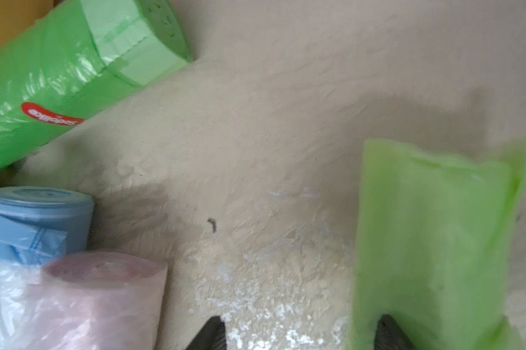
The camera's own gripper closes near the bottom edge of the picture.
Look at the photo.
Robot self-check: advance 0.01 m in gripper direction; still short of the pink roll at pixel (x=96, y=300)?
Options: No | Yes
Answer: Yes
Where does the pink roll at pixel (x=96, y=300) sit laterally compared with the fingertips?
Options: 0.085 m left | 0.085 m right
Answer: 0.085 m left
